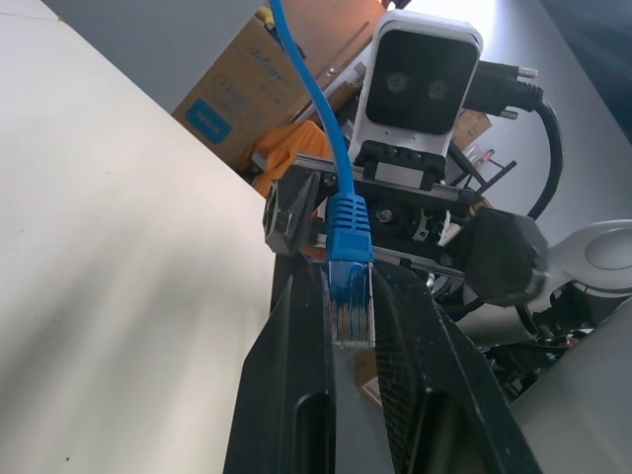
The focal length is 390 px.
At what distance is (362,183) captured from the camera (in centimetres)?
16.4

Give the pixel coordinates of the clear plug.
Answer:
(353, 307)

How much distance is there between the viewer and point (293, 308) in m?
0.08

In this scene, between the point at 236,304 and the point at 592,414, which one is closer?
the point at 592,414

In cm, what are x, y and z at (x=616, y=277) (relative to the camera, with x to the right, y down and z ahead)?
(19.7, 2.6, 25.1)

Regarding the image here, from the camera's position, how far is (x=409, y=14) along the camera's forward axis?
14.1cm

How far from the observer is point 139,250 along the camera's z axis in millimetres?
312

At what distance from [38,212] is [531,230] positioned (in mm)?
290

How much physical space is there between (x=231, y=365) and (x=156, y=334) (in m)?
0.07

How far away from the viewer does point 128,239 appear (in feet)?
1.02

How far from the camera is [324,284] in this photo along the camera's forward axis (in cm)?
8.5

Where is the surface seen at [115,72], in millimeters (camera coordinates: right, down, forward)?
(-274, -227, 526)

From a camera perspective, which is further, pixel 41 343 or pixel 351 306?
pixel 41 343

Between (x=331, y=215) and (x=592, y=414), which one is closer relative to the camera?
(x=331, y=215)

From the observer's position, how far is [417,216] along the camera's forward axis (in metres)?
0.17

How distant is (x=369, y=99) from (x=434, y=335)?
0.397ft

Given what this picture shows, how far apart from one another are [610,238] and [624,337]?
68 millimetres

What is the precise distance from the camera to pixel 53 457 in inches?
6.84
